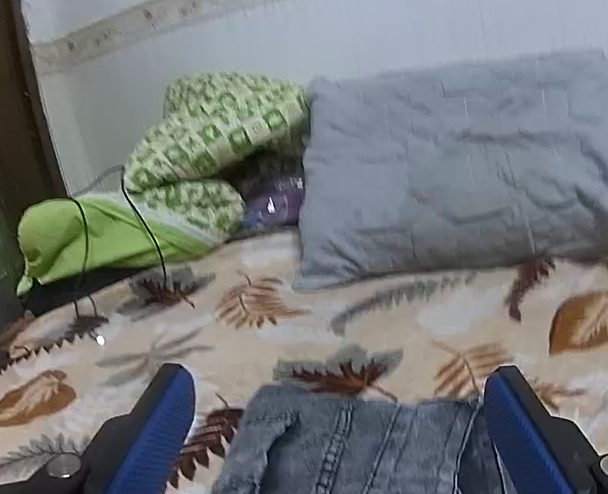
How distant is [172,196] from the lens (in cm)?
83.2

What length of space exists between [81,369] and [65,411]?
96 millimetres

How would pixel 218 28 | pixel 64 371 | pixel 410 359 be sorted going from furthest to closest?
1. pixel 218 28
2. pixel 64 371
3. pixel 410 359

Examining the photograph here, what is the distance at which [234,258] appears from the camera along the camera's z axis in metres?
0.836

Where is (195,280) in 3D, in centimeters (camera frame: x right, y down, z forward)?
(-18.8, 5.9, 80.8)

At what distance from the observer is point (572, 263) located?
0.622 metres

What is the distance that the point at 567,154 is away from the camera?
598 mm

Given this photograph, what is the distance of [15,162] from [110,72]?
0.372m

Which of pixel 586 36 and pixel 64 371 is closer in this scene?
pixel 64 371

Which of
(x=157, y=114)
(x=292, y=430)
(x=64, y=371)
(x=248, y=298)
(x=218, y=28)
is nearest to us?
(x=292, y=430)

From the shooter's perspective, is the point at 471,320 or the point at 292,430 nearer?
the point at 292,430

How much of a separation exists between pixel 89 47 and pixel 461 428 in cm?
134.3

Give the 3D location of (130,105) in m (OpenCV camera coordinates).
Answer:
(-0.496, -0.395, 1.239)

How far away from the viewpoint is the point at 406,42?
3.233 ft

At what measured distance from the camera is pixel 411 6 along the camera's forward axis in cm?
94.7

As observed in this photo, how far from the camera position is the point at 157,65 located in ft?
3.829

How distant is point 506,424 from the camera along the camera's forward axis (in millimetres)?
93

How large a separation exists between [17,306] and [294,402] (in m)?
1.063

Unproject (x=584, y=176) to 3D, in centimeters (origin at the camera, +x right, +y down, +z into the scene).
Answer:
(38.6, -9.7, 57.0)

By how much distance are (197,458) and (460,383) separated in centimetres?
28.5

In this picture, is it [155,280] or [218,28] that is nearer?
[155,280]

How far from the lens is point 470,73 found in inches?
28.97

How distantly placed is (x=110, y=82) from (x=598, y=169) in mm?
1224
